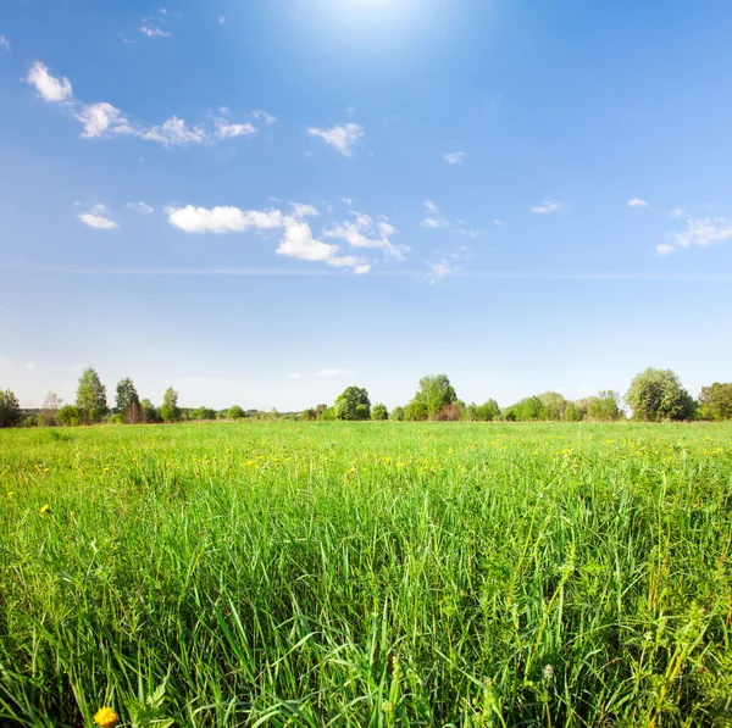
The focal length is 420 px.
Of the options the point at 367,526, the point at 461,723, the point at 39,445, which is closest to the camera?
the point at 461,723

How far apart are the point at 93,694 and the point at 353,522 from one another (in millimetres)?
1527

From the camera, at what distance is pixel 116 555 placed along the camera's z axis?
2.10m

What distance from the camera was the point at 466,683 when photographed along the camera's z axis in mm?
1506

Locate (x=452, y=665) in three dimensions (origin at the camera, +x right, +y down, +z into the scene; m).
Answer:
(0.29, 1.02, 1.43)

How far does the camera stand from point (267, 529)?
8.94ft

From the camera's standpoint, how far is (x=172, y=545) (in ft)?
7.95

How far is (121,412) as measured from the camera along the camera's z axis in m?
66.0

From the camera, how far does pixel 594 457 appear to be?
449 cm

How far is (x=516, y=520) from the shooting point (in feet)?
7.99

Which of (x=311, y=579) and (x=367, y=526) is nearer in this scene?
(x=311, y=579)

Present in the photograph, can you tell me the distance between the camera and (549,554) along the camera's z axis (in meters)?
2.30

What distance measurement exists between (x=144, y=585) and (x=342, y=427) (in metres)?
19.5

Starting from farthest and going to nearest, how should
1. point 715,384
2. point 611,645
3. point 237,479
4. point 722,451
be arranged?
1. point 715,384
2. point 722,451
3. point 237,479
4. point 611,645

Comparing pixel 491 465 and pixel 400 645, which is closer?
pixel 400 645

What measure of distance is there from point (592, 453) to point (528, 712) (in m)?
4.26

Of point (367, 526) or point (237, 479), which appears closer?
point (367, 526)

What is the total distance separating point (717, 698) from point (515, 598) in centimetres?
64

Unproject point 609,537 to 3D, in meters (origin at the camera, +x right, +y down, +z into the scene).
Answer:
(1.40, 1.00, 2.43)

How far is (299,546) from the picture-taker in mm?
2463

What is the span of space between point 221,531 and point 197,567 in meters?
0.53

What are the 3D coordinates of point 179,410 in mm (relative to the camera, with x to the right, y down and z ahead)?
(-30555, 7614, 69125)

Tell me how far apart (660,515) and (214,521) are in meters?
3.00
